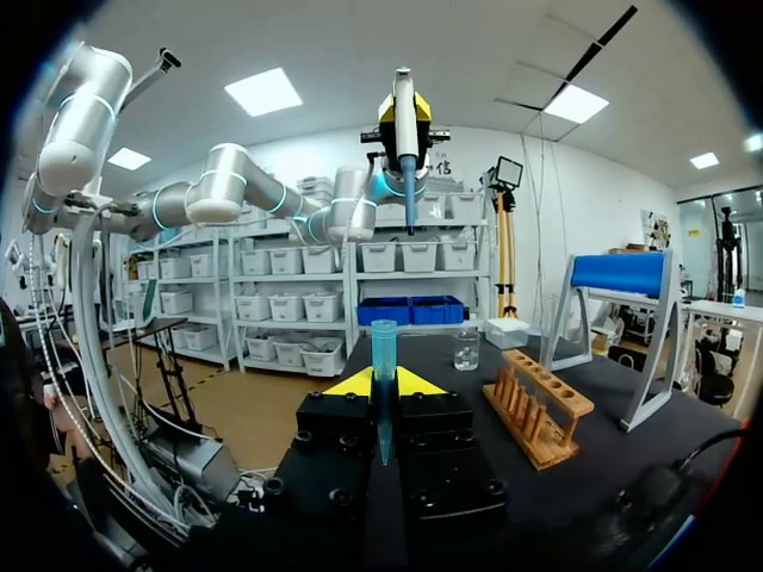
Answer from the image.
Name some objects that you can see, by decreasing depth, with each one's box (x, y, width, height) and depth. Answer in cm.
white storage bin: [185, 325, 32, 27], 221.6 cm
white storage bin: [161, 291, 32, 24], 220.9 cm
white storage bin: [246, 337, 31, 24], 214.0 cm
white storage bin: [160, 257, 31, 22], 211.3 cm
white storage bin: [241, 250, 30, 25], 210.0 cm
white storage bin: [269, 248, 34, 27], 209.6 cm
white storage bin: [268, 293, 36, 29], 207.8 cm
white storage bin: [303, 293, 37, 30], 207.4 cm
white storage bin: [302, 247, 34, 27], 206.9 cm
white storage bin: [236, 294, 35, 28], 205.9 cm
white metal shelf: [235, 318, 111, 13], 204.7 cm
white storage bin: [416, 193, 30, 31], 200.2 cm
white storage bin: [449, 193, 35, 29], 197.1 cm
blue plastic crate: [358, 297, 53, 30], 196.2 cm
white storage bin: [361, 243, 35, 30], 195.9 cm
blue plastic crate: [411, 296, 53, 28], 192.8 cm
white storage bin: [440, 242, 36, 30], 192.8 cm
white storage bin: [401, 242, 37, 30], 192.1 cm
white storage bin: [300, 337, 43, 40], 191.3 cm
wooden test tube rack: [483, 350, 111, 121], 22.9 cm

